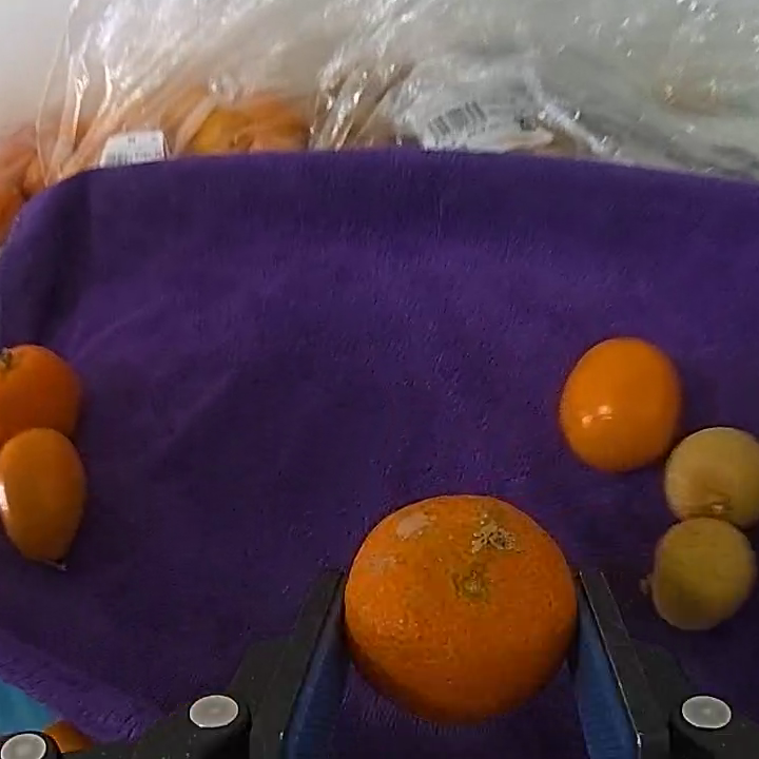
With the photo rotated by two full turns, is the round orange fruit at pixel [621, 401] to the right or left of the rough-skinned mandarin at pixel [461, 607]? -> right
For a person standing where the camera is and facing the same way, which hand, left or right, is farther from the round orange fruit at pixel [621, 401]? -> left
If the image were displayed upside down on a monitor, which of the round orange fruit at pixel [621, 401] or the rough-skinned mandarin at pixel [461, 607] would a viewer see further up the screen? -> the rough-skinned mandarin
